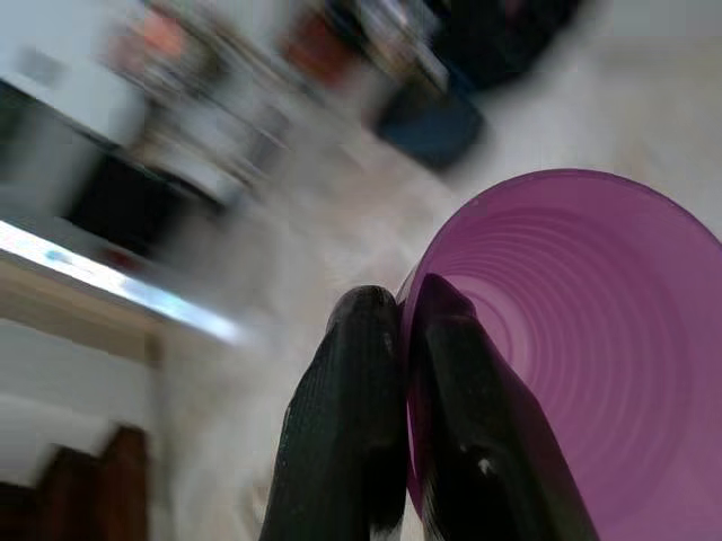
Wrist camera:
Let me know how far beyond the point at <668, 242> the point at <561, 347> sits along the viewing direction. (Unit: millimetres) -> 39 mm.
How far off is the purple cup at pixel <575, 351> from whoever took this picture (millimetres)? -> 139 mm.
Let me check the distance from the point at <561, 347> to the purple cup at pixel <575, 351>. (Unit: millimetres) -> 5 mm.
